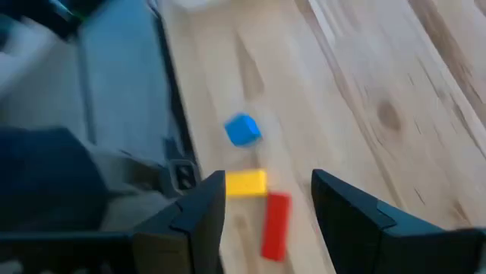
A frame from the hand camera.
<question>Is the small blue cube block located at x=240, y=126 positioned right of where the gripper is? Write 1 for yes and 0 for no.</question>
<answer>0</answer>
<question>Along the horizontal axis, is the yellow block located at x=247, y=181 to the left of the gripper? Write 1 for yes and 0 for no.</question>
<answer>1</answer>
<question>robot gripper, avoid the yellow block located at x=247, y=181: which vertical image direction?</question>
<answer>up</answer>
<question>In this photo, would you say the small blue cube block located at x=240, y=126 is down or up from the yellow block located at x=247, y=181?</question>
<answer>up</answer>
